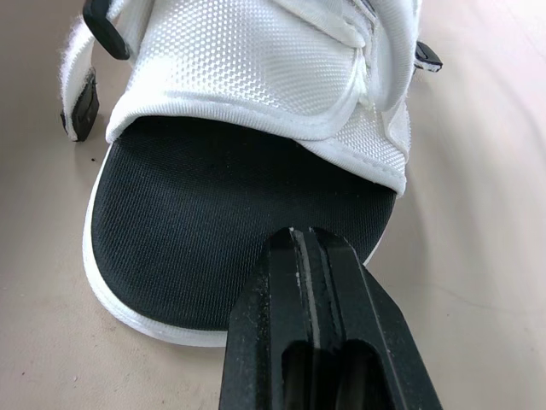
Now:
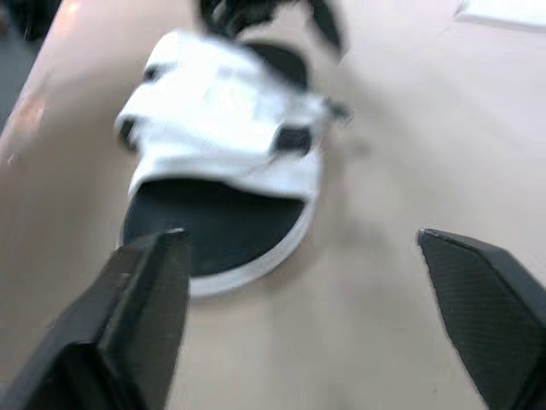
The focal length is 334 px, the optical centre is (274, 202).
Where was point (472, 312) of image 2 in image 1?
on the gripper
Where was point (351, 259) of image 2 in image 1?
[420, 345]
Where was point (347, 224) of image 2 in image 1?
[424, 282]
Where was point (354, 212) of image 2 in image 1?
[437, 265]
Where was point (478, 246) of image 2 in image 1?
on the gripper
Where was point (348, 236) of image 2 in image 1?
[422, 302]
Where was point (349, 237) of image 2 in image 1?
[423, 304]
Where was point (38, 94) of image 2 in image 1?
out of view
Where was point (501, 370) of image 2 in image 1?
on the gripper
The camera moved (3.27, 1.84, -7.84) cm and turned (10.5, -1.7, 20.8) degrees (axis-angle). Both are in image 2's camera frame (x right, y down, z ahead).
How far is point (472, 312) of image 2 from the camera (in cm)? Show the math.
Same point in image 1: it moves with the camera, so can't triangulate
Depth by eye ~ 7.5 cm
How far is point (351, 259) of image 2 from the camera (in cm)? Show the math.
Same point in image 1: (420, 345)
Lens distortion: small
Without the rotation = (420, 345) rotated by (-10.5, 1.7, -20.8) degrees = (503, 353)
Shift in x = 503 - 351 = 152 px
Pixels from centre = 503 - 274 = 229 px
Depth = (focal length * move right - pixels from centre * move ahead) / shift = (334 * 3.27 - 229 * (-7.84)) / 152 = (1092.18 - (-1795.36)) / 152 = 2887.54 / 152 = 19.0 cm
